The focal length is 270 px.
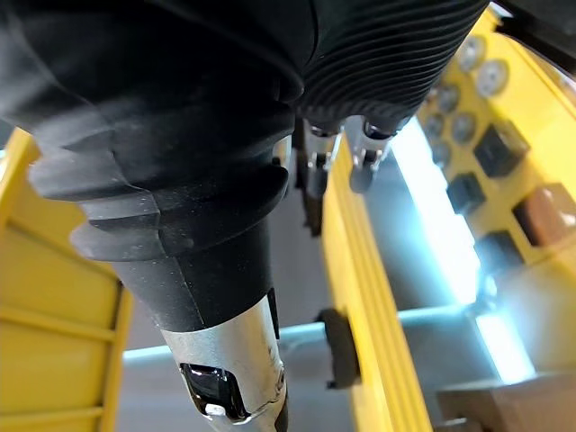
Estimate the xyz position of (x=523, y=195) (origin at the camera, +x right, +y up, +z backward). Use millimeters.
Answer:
(562, 74, -622)

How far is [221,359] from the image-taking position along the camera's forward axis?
0.273 feet

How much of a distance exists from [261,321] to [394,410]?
0.424m

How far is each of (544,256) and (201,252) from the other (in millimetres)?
808

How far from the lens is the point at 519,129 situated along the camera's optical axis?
609 mm

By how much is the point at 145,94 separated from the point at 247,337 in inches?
2.70

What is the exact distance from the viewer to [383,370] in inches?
16.42

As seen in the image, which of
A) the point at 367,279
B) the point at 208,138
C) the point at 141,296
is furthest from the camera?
the point at 367,279

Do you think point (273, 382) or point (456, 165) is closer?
point (273, 382)

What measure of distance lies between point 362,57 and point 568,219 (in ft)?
2.347

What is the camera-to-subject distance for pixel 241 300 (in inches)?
2.96

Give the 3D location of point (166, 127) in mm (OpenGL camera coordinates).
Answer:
(-20, 17, -47)

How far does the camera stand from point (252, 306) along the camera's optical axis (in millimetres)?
79

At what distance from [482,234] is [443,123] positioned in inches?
14.65

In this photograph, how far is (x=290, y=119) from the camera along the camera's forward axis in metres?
0.063

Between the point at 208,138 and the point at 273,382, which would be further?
the point at 273,382

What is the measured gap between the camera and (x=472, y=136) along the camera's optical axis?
2.463 ft

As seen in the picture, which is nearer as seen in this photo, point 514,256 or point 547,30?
point 547,30

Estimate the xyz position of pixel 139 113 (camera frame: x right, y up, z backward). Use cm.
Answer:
(-2.4, 1.9, -4.6)

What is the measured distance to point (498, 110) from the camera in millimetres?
659

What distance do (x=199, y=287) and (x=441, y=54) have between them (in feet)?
0.315

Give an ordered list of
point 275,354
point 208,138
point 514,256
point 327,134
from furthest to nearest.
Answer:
point 514,256 → point 327,134 → point 275,354 → point 208,138

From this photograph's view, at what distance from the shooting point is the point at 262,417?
0.318 feet
